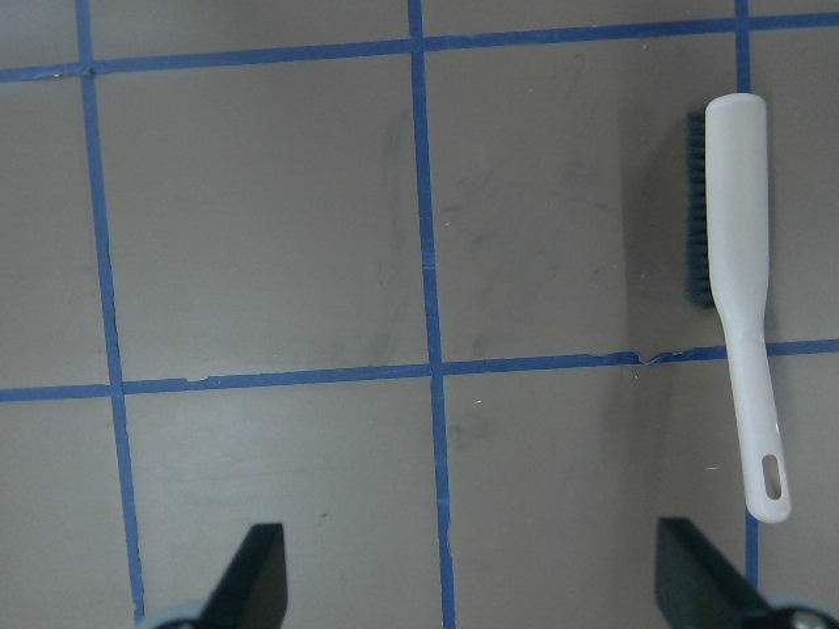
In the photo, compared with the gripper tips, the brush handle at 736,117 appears higher.
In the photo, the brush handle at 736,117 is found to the right of the gripper.
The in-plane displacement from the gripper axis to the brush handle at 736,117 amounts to 7.5 in to the right and 6.5 in up.
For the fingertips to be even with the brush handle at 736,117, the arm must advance 9.7 in.
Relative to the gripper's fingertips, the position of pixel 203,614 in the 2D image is lower.
